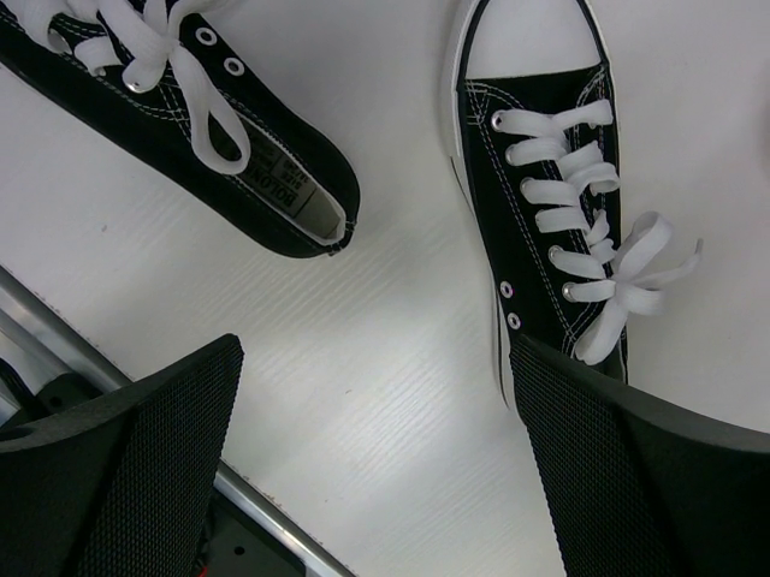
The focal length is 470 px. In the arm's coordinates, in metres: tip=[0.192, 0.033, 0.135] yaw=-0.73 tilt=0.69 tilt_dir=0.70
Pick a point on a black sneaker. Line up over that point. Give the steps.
Black sneaker: at (140, 69)
Going straight down, the gripper lands at: (352, 281)
Error right in the image ≈ -0.076 m
Error up in the image ≈ 0.090 m
Image right, in the arm's axes = (cos(yaw), sin(yaw)) = (cos(-0.73), sin(-0.73)) = (0.745, -0.667)
Image up, in the arm's axes = (-sin(yaw), cos(yaw)) = (0.667, 0.745)
Move = error right × image right + error up × image up = -0.076 × (0.745, -0.667) + 0.090 × (0.667, 0.745) = (0.003, 0.118) m
Target = tip + move = (0.192, 0.033) + (0.003, 0.118) = (0.195, 0.151) m
Distance to move = √(0.003² + 0.118²) = 0.118 m
Already lined up (within 0.02 m)? 0.118 ≥ 0.02, so no
